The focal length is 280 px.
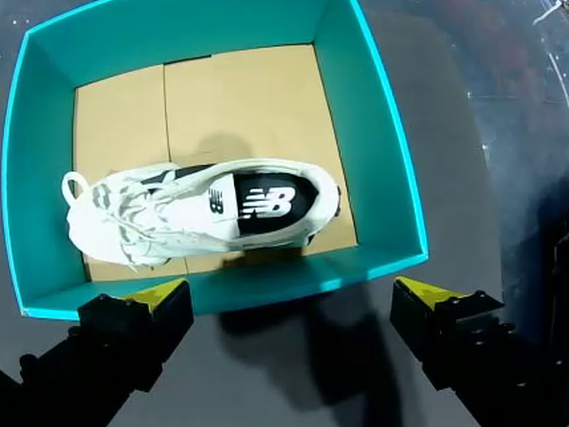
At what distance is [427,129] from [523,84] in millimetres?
2063

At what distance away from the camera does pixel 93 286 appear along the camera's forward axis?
268mm

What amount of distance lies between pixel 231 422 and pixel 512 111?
84.12 inches

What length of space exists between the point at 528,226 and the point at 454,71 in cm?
162.7

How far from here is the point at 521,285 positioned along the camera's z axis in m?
1.305

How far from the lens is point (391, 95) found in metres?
0.216

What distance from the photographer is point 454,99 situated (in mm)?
389

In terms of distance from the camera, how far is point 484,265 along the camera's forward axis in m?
0.385

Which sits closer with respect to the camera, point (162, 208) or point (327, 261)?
point (162, 208)

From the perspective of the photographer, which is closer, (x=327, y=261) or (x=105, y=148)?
(x=327, y=261)

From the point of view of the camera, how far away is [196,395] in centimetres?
31.0

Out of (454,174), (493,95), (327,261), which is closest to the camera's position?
(327,261)

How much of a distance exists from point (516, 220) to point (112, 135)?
1.932 metres

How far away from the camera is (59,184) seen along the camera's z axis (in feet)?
0.851

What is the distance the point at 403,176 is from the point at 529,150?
199.0cm

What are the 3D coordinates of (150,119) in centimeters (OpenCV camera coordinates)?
(-17.0, -11.5, 31.3)

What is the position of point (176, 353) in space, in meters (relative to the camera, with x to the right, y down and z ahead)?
(-0.137, 0.181, 0.311)

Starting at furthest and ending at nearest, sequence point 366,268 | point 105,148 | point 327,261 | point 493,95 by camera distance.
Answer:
point 493,95
point 105,148
point 327,261
point 366,268

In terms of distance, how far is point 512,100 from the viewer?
53.37 inches

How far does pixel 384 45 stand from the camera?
14.74 inches

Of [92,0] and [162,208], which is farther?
[92,0]

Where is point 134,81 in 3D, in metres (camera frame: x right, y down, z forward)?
(-0.203, -0.170, 0.310)

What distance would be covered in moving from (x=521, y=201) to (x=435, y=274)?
5.254ft
